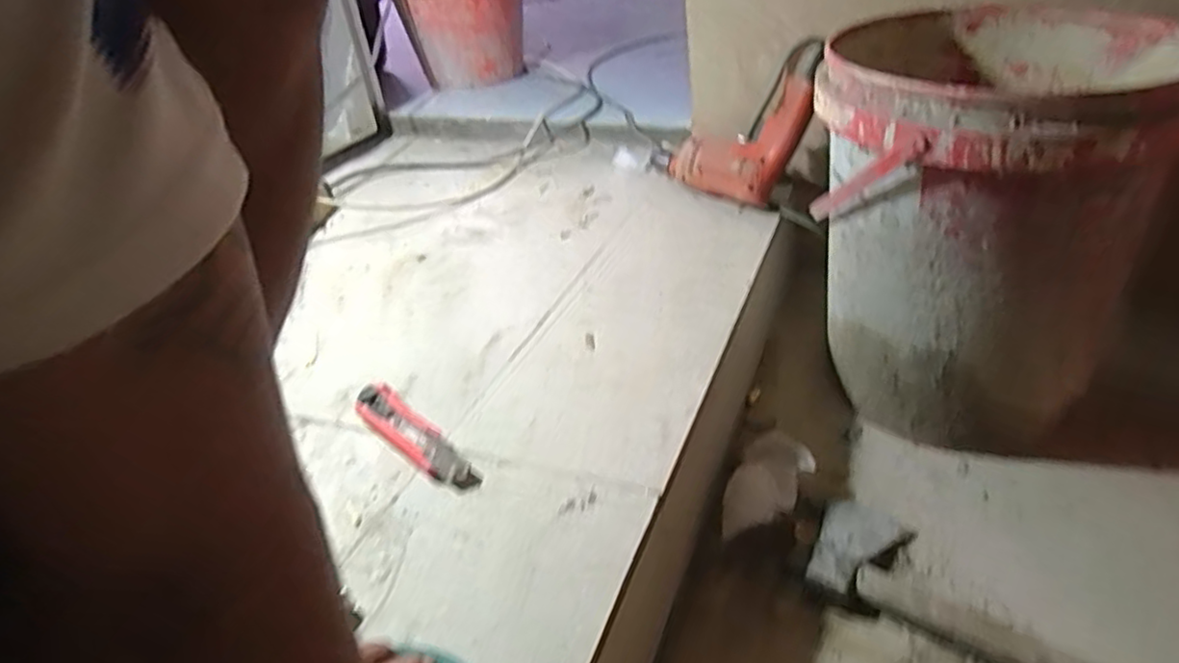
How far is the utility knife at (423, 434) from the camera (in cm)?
55.8
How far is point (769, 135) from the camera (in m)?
0.842
